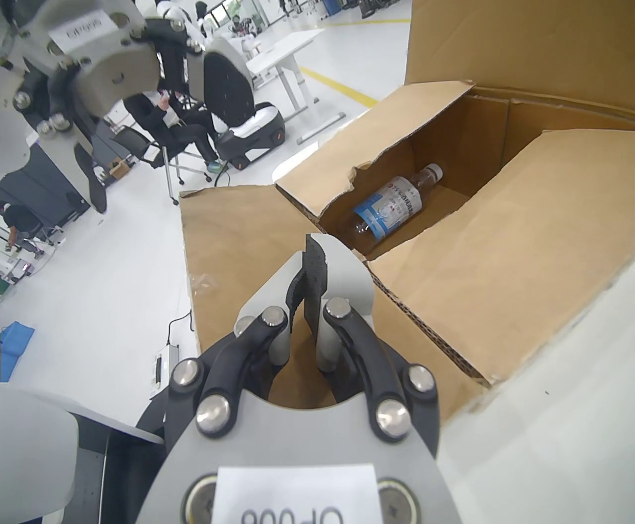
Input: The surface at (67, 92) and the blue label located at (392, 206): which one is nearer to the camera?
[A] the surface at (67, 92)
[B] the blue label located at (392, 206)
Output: A
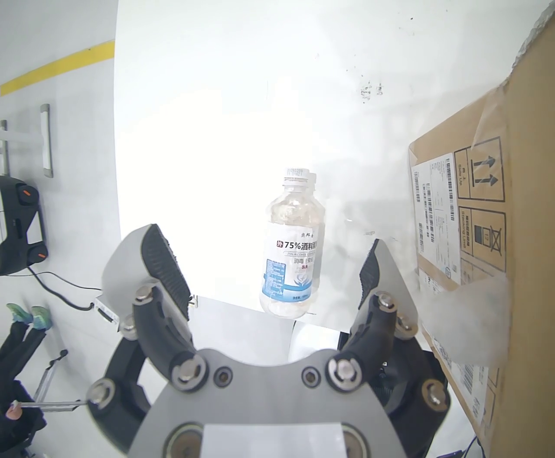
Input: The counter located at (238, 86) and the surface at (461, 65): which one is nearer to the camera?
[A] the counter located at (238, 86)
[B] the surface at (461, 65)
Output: B
